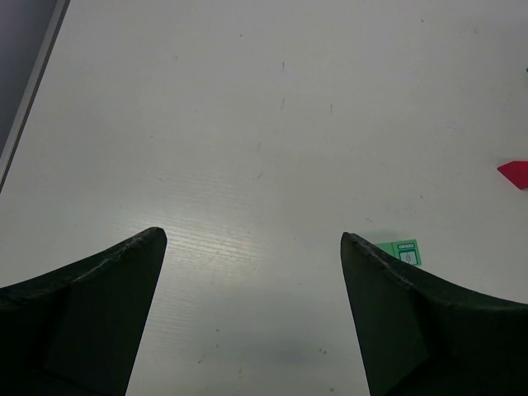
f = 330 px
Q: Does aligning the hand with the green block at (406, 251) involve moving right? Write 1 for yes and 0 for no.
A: 1
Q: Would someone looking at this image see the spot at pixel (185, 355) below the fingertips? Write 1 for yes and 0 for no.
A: 1
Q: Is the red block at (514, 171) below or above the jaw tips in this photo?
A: above
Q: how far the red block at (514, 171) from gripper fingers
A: 42.0 cm
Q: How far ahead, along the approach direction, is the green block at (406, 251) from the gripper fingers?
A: 10.4 cm
